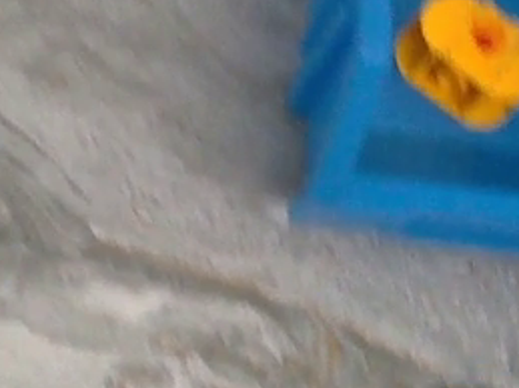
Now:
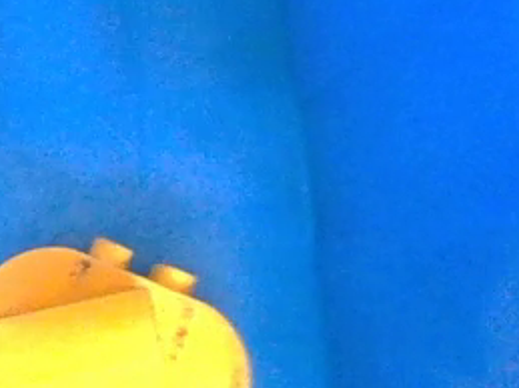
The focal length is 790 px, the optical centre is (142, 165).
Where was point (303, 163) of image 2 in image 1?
out of view
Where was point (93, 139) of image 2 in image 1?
out of view
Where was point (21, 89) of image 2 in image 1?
out of view
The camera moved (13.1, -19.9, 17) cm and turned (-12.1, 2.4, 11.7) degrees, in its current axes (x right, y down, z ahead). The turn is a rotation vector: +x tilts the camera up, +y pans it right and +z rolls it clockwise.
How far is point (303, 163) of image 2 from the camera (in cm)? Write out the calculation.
Same point in image 1: out of view, so can't triangulate
Depth ≈ 21.1 cm
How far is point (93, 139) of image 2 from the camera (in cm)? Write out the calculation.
Same point in image 1: out of view, so can't triangulate
Depth ≈ 20.9 cm
